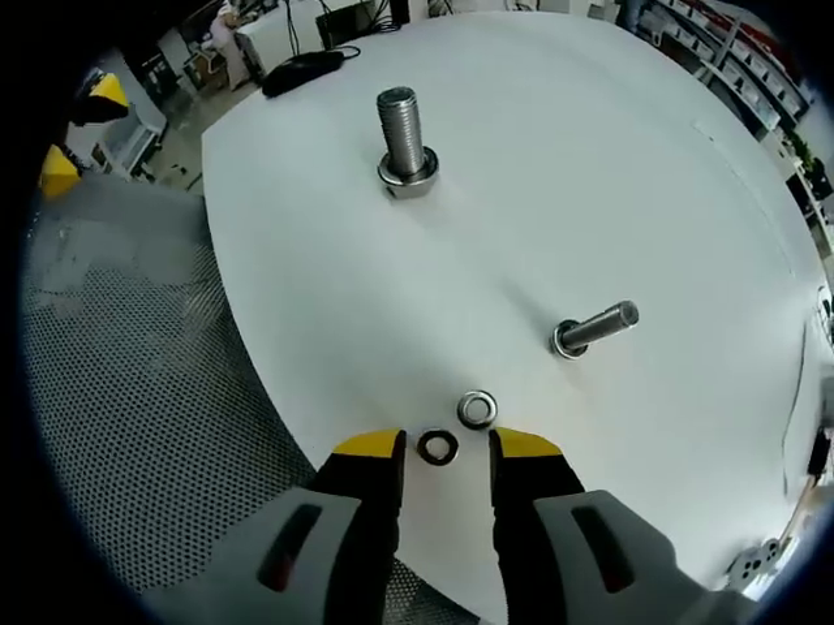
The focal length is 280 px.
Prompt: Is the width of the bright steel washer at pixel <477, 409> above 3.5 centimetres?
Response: No

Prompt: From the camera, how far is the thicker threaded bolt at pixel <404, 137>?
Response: 11.7 centimetres

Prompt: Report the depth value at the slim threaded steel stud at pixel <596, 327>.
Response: 9.2 centimetres

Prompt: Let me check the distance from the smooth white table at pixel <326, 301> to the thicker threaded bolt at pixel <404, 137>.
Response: 9.6 centimetres

